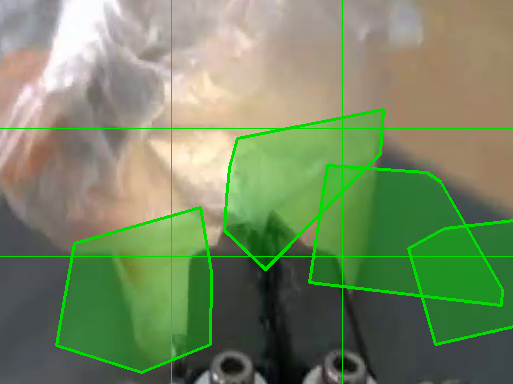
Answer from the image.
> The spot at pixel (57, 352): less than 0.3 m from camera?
Yes
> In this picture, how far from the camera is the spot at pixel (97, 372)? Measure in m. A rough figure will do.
About 0.15 m
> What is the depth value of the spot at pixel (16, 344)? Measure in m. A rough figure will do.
About 0.15 m
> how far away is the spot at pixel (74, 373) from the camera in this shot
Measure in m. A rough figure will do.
About 0.15 m
